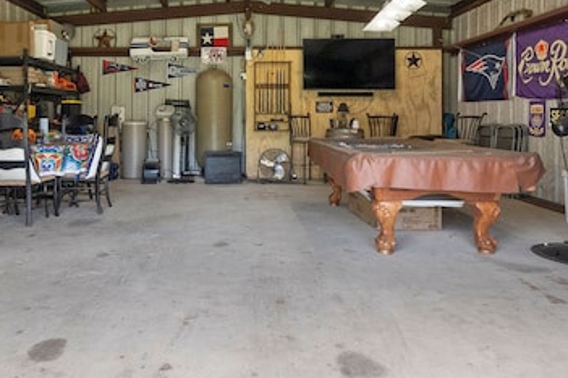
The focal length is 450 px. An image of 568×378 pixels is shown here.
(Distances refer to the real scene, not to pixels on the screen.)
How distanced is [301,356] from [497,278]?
6.29 feet

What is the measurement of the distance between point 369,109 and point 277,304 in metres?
6.97

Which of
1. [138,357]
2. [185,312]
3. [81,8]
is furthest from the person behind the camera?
[81,8]

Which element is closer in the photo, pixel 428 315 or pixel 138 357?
pixel 138 357

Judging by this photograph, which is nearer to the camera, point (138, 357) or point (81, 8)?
point (138, 357)

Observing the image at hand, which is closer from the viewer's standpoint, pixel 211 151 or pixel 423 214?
pixel 423 214

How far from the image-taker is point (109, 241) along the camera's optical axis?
164 inches

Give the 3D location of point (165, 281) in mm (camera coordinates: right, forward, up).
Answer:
(-853, 3180, -648)

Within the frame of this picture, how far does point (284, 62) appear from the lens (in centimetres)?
892

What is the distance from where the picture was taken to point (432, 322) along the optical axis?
271 cm

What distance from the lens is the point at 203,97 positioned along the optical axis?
8.82 meters

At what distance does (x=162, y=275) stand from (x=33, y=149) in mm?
2638

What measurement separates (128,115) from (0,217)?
14.5 feet

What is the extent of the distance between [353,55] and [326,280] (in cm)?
644

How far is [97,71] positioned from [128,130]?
62.0 inches

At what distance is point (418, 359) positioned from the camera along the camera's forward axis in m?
2.28

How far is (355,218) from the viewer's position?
17.9 feet

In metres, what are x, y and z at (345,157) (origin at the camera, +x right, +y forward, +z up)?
(0.54, 4.16, 0.31)

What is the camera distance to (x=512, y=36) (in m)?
7.07

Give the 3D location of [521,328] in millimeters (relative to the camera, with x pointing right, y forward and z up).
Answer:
(1268, 2674, -737)

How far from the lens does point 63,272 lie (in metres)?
3.29

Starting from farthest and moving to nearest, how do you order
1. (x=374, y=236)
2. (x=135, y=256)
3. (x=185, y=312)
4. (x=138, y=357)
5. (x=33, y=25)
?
(x=33, y=25) > (x=374, y=236) > (x=135, y=256) > (x=185, y=312) > (x=138, y=357)

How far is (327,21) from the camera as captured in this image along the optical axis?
909cm
